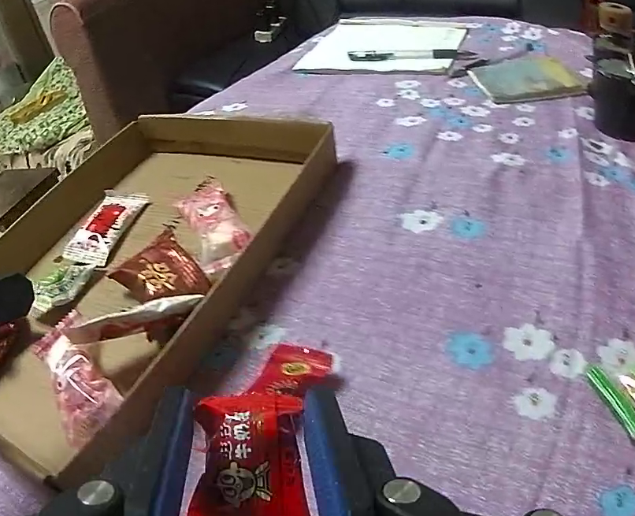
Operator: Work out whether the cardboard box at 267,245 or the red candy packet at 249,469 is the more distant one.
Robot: The cardboard box
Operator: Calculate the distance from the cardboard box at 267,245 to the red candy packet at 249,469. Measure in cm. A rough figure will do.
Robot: 19 cm
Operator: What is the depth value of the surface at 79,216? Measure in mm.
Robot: 380 mm
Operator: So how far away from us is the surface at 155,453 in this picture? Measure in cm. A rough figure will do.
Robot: 8 cm
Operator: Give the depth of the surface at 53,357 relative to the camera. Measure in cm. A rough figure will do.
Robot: 24 cm
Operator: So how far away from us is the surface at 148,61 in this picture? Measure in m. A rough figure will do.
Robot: 1.33 m
